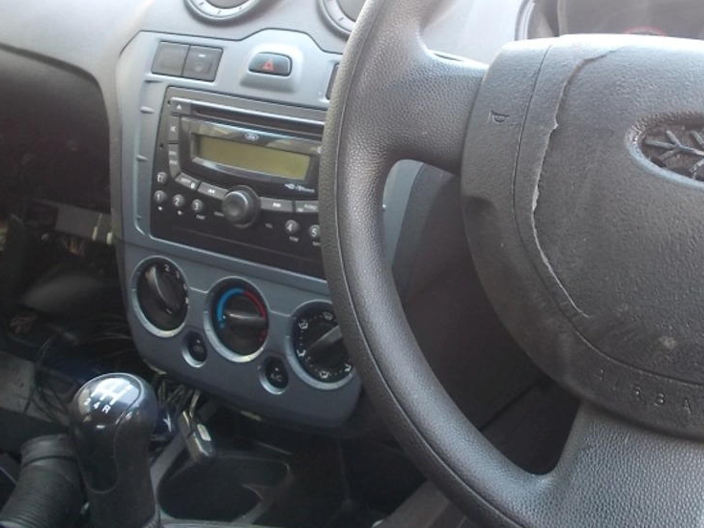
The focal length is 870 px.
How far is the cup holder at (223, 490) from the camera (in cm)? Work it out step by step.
Endpoints: (162, 481), (285, 486)
True size ~ 10.0 cm
Size in the image = sqrt((285 - 162)**2 + (486 - 481)**2) = 123 px
Distance = focal length * true size / size in the image = 870 * 10.0 / 123 = 70.7 cm
